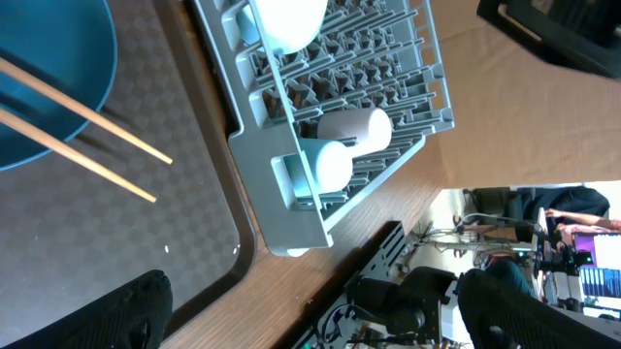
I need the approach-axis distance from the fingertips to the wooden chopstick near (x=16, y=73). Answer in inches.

Approx. 5.4 in.

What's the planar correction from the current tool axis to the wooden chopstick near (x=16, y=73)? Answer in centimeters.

Move 18.9 cm to the left and 4.3 cm up.

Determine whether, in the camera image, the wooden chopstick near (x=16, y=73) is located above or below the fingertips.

The wooden chopstick near (x=16, y=73) appears above the fingertips in the camera image.

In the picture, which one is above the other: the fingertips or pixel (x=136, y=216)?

Pixel (x=136, y=216) appears above the fingertips in the picture.

